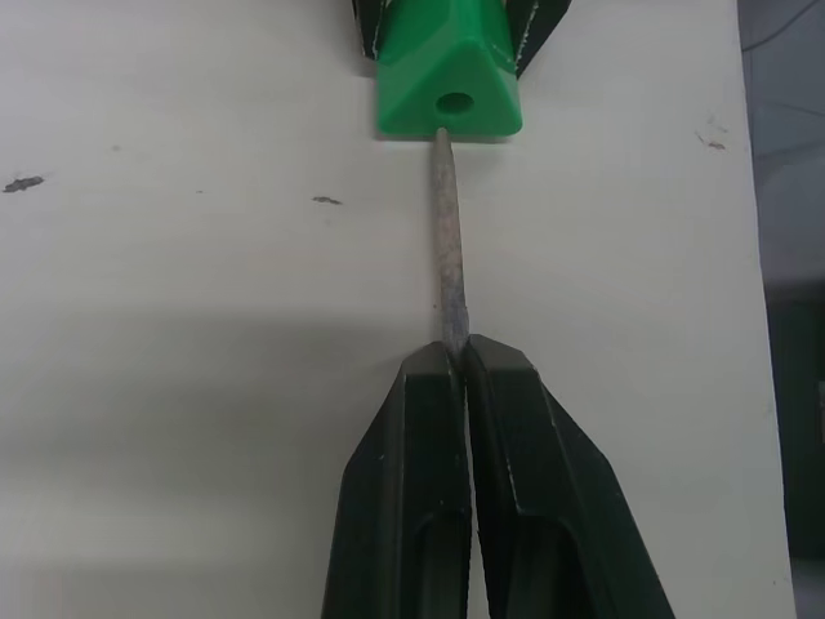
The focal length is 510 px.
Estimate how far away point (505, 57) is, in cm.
10.8
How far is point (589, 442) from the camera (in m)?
0.067
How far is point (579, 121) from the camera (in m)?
0.125
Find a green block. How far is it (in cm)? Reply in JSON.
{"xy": [445, 58], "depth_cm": 9.8}
